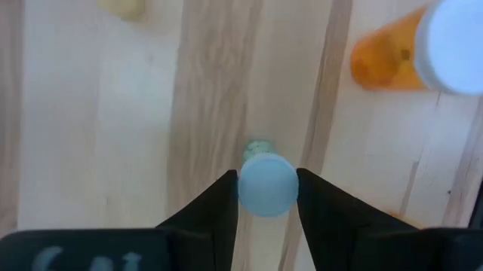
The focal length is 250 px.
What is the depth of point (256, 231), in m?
0.17
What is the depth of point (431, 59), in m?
0.09
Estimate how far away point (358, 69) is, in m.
0.15
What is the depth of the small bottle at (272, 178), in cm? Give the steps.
Physical span ≈ 2.2 cm
Edge pixels: (238, 178), (298, 178)
Span in the image = 298 − 238 = 60 px
Distance from the camera = focal length × physical span ÷ span in the image = 250 × 2.2 ÷ 60 = 9.2 cm
